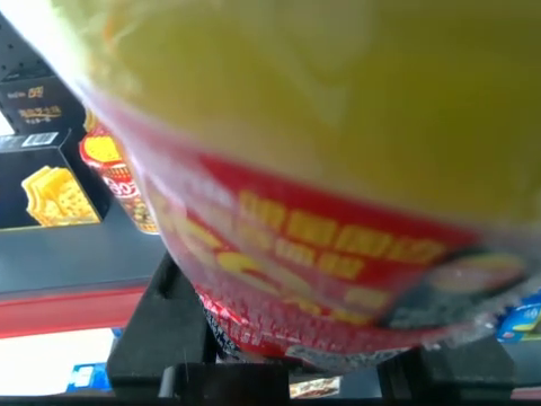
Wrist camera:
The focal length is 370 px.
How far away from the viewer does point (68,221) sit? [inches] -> 15.5 inches.
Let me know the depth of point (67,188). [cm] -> 36.2 centimeters.
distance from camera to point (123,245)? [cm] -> 37.2 centimeters.
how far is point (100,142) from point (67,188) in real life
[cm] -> 7.6 centimeters.
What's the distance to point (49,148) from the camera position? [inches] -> 13.0 inches.
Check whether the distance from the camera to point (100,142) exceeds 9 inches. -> Yes.
